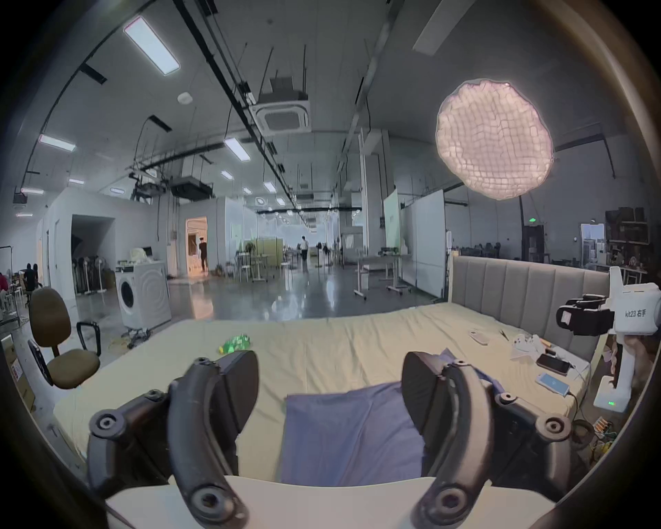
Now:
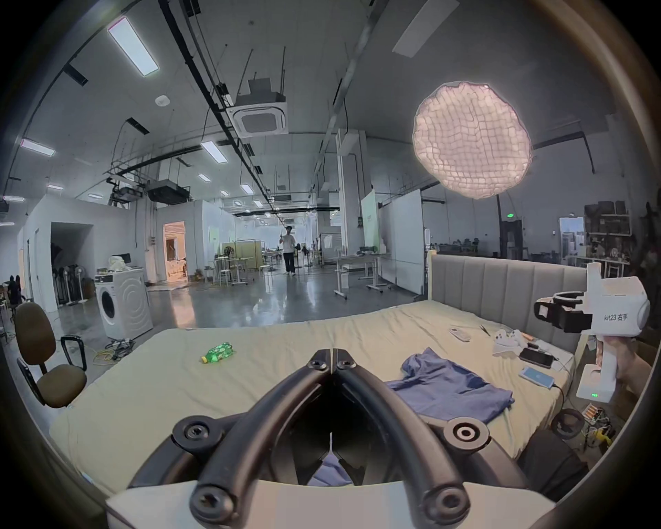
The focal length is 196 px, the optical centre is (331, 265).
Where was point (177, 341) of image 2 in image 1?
[194, 332]
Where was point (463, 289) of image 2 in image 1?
[484, 292]
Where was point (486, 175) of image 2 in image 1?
[509, 175]
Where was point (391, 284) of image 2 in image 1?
[411, 286]
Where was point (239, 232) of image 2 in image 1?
[261, 230]
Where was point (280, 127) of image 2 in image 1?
[303, 126]
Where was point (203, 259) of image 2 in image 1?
[225, 255]
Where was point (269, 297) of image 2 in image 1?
[288, 294]
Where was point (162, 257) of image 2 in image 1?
[183, 251]
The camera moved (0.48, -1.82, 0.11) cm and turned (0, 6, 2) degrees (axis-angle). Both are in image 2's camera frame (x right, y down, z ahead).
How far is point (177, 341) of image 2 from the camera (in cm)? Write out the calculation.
Match in image 1: (194, 332)
Lens distortion: too large to triangulate
Estimated depth: about 85.2 cm
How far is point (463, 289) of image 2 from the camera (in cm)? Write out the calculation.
Match in image 1: (484, 292)
Lens distortion: too large to triangulate
Estimated depth: about 105.9 cm
